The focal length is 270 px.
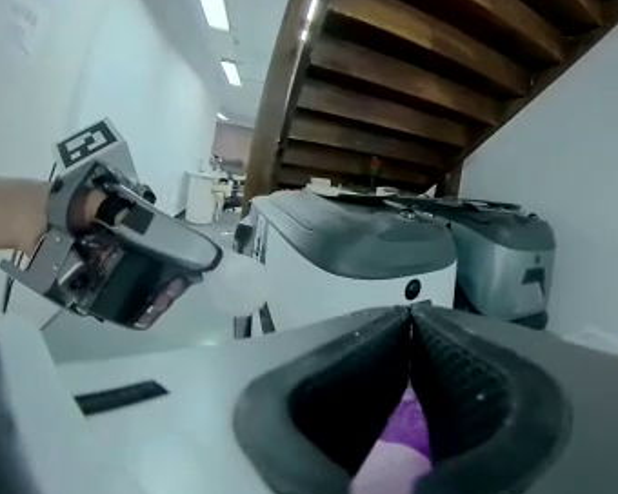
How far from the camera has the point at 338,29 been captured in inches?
37.33

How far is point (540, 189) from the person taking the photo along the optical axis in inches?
41.44

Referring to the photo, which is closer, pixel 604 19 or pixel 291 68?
pixel 604 19

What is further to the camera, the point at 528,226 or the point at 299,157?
the point at 299,157

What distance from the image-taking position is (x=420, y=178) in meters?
1.961

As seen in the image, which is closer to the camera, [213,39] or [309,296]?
[309,296]

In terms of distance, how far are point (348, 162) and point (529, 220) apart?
4.227 ft

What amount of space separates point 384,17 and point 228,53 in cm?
349.6

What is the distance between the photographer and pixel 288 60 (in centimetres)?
146.0

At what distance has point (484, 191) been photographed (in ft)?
4.766

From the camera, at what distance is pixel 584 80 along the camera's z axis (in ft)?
2.257

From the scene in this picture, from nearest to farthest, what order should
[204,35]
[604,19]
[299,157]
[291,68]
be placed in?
1. [604,19]
2. [291,68]
3. [299,157]
4. [204,35]

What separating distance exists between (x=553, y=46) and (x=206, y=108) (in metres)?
4.275

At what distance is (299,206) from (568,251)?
1247mm

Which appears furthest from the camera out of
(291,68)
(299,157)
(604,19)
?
(299,157)

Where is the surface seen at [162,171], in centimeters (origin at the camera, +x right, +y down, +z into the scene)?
(-194.0, -87.1, 354.8)

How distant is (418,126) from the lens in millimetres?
1442

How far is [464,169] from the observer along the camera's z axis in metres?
1.624

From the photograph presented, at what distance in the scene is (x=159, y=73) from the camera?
2.816 metres

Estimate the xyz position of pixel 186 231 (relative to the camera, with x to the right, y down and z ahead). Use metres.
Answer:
(-0.095, -0.009, 0.223)

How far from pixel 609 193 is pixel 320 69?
4.822 ft

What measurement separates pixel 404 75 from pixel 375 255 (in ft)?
3.418

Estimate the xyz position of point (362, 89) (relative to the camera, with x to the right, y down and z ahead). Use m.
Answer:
(0.245, -0.824, 1.278)
